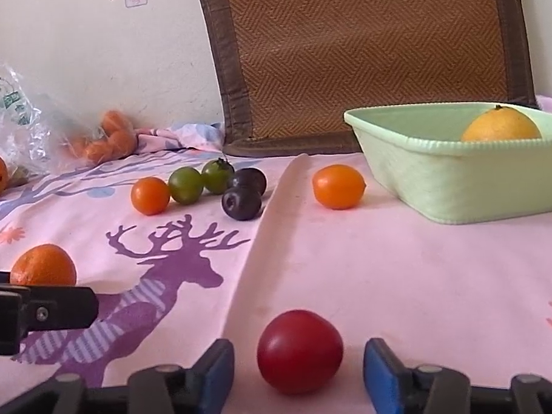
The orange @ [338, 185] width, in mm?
I'd estimate 36 millimeters.
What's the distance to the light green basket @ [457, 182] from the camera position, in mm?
The light green basket @ [457, 182] sits about 247 millimeters away.
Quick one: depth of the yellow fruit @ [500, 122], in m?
Close to 0.293 meters.
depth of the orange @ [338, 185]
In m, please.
Around 0.299 meters.
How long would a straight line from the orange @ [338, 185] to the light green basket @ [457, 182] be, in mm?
They're about 82 millimeters apart.
